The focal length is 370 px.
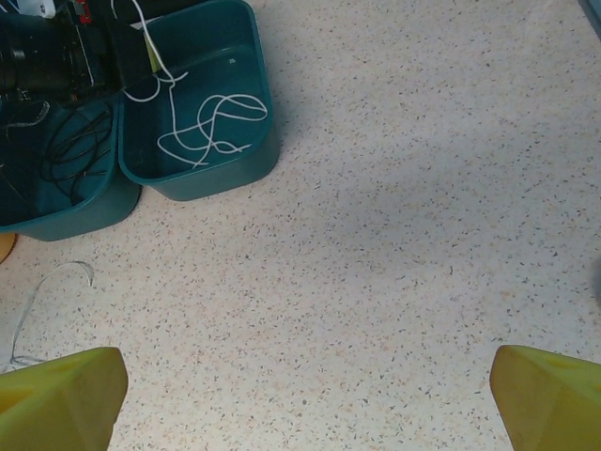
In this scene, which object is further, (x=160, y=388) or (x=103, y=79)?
(x=160, y=388)

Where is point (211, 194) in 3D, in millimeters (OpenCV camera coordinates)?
(-97, -37, 396)

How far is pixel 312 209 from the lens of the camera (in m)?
0.374

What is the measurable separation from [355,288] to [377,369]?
71 mm

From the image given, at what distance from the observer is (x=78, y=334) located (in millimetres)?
373

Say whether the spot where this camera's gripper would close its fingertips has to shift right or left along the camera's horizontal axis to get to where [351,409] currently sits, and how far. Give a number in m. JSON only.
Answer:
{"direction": "right", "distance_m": 0.039}

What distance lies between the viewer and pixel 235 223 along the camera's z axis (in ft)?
1.268

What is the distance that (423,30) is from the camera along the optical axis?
1.441 ft

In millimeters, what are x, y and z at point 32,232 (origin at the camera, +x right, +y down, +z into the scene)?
(-282, 3, 380)

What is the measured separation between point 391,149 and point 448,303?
16.5 cm

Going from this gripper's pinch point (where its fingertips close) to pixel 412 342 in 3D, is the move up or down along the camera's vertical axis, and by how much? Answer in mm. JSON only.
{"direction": "down", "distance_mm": 60}

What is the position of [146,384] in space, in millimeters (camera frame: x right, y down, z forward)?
(-143, 144, 337)

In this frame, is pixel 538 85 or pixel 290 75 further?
pixel 290 75

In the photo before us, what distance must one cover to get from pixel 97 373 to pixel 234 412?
0.261 m

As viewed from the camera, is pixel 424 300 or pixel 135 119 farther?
pixel 135 119

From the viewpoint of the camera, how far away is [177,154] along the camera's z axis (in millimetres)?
434

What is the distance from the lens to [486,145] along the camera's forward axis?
1.188ft

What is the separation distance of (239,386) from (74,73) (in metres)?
0.287

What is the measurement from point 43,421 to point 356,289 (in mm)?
284

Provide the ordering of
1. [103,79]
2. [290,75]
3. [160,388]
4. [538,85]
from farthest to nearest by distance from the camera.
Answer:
[290,75], [538,85], [160,388], [103,79]

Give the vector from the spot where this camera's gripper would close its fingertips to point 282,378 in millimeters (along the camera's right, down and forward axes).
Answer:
(-18, 93, 222)

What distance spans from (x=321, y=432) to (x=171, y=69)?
468 millimetres

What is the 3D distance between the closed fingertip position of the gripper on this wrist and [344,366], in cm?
23.3

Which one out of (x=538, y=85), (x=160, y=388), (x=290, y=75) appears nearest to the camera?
(x=160, y=388)

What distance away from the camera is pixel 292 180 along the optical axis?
392 millimetres

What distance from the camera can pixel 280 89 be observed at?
1.470ft

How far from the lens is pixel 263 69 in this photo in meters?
0.374
